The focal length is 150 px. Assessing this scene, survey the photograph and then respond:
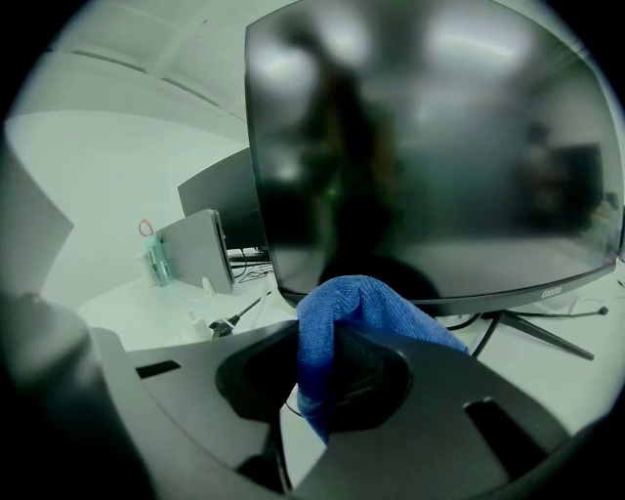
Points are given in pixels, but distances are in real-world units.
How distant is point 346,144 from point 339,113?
24 mm

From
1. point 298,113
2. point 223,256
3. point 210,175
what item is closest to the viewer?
point 298,113

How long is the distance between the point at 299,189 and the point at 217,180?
59.9 centimetres

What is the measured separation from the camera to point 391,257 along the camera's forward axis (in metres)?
0.11

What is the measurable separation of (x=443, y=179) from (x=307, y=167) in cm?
9.3

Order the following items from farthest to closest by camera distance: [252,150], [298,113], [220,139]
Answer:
[220,139]
[252,150]
[298,113]

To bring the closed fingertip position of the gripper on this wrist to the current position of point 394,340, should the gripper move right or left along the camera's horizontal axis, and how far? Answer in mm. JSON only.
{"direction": "right", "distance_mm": 44}

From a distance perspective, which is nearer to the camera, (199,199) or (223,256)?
(223,256)

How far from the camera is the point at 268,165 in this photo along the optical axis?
0.358ft

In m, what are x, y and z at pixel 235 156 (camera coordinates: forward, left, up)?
(0.445, 0.296, 0.343)

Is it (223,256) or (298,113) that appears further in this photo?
(223,256)

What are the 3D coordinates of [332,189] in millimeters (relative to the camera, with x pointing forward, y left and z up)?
(99, -11, 43)

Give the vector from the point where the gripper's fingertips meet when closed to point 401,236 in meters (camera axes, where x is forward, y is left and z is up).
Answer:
(0.002, -0.075, 0.064)

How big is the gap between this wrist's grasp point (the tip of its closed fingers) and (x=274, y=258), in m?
0.06

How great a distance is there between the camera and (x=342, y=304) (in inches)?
3.69

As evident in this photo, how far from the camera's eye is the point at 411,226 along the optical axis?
0.343ft

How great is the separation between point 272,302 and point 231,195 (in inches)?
17.14

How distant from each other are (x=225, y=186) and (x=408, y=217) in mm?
626

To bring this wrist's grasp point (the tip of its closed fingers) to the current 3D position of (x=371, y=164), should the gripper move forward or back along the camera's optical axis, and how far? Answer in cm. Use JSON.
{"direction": "back", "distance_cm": 2.2}

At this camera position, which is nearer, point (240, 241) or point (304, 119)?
point (304, 119)

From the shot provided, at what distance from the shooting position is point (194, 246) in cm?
37.8

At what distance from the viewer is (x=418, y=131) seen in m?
0.07

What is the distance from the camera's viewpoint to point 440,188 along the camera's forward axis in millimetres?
74

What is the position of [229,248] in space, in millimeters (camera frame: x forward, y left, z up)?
(575, 370, 10)

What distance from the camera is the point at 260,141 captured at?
0.10m

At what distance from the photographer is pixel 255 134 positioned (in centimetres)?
10.4

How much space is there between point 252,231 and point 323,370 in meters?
0.54
